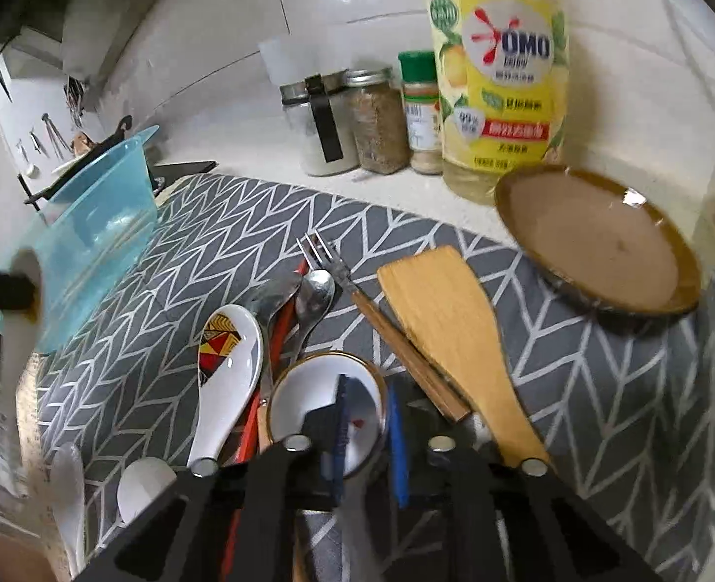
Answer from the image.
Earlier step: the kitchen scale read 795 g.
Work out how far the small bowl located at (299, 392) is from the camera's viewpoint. 12.3 centimeters
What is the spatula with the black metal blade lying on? The spatula is wooden; it's on a patterned mat.
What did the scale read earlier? The scale read 795 g.
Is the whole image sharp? No, it's somewhat soft, with blurry edges.
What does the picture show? A gripper over a kitchen counter with spoons, a fork and a wooden spatula on a patterned grey mat, with jars, a yellow OMO bottle and a brown dish behind.
